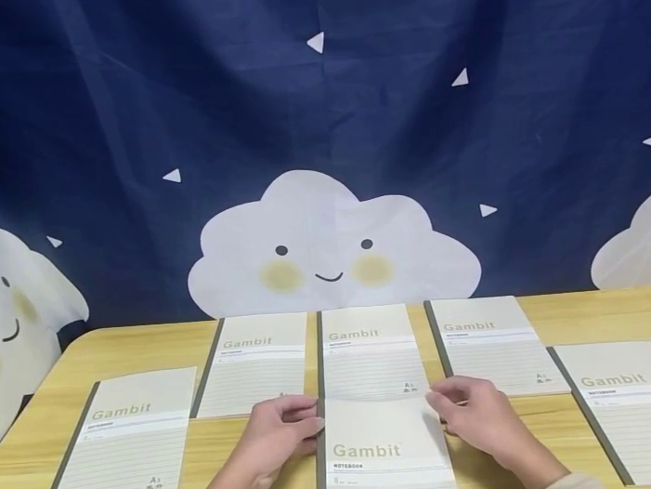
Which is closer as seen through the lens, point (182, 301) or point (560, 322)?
point (560, 322)

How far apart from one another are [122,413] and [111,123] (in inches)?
15.89

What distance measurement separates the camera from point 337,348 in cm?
62.1

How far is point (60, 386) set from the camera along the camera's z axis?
61.2 centimetres

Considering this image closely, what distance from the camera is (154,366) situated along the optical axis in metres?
0.623

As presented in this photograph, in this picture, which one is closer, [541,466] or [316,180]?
[541,466]

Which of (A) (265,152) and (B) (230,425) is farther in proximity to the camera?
(A) (265,152)

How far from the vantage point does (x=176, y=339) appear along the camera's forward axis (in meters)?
0.677

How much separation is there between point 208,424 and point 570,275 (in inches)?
22.63

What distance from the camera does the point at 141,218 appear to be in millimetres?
627

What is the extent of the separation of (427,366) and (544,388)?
5.71 inches

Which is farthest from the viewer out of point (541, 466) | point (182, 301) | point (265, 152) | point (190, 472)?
point (182, 301)

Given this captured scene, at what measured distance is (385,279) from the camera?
0.680 m

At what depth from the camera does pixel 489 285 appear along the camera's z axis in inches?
26.92

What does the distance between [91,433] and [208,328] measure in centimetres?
22.5

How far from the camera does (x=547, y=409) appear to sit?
497mm

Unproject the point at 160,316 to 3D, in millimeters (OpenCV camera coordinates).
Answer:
(-273, 132, 719)

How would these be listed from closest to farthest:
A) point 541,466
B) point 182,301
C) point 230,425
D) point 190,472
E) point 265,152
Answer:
point 541,466
point 190,472
point 230,425
point 265,152
point 182,301

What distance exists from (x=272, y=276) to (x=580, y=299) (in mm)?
481

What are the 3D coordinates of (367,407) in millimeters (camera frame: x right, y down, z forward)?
(52, 223, 517)

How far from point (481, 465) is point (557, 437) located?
0.095 metres

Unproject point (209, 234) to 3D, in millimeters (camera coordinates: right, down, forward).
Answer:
(-172, -14, 654)

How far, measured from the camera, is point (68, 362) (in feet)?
2.163
